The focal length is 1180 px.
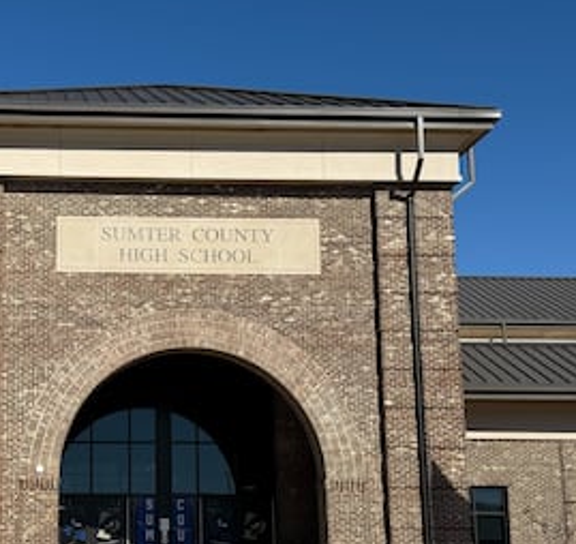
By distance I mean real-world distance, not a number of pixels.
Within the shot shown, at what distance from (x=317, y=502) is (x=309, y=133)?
7245 mm

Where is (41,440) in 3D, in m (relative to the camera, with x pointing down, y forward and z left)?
(2.98, 20.53, 4.37)

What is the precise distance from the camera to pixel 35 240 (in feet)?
70.3

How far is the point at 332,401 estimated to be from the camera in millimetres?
21675

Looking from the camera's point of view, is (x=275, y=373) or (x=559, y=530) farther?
(x=559, y=530)

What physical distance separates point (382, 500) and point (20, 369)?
698cm

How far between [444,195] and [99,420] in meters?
9.31

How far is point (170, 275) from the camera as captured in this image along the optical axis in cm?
2174

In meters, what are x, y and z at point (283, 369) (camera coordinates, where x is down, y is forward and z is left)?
(1.80, 21.67, 0.08)

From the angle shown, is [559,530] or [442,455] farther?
[559,530]

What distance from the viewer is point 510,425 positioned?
26788mm

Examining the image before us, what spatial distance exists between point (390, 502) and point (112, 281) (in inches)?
255

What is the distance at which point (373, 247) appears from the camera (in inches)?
883

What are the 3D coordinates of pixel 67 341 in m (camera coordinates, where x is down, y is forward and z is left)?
(1.26, 21.05, 3.99)

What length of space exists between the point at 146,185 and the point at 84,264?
1.93 meters

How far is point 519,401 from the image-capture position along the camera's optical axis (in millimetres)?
26787

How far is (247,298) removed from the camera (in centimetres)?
2193

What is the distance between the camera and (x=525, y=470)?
1045 inches

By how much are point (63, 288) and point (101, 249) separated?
3.35 feet

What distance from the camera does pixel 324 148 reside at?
22650mm

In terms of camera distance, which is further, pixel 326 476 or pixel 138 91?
pixel 138 91
